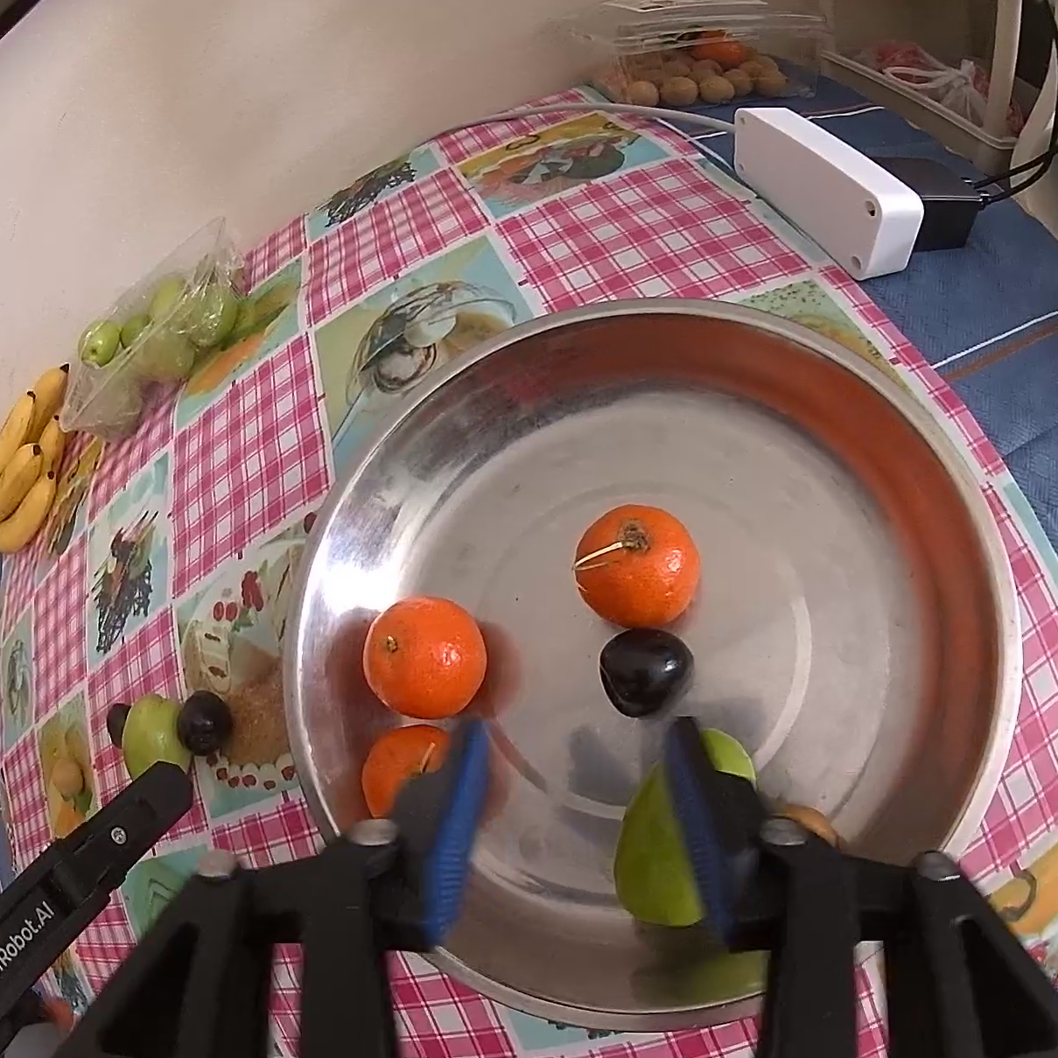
Question: Cutting away the image from the bottom up, is the green fruit @ 661,855 gone before the dark cherry @ 645,673?
A. no B. yes
Answer: B. yes

Question: Would a gripper entering from the left border of the photo reach the steel plate @ 883,486 sooner than one entering from the right border?
A. yes B. no
Answer: B. no

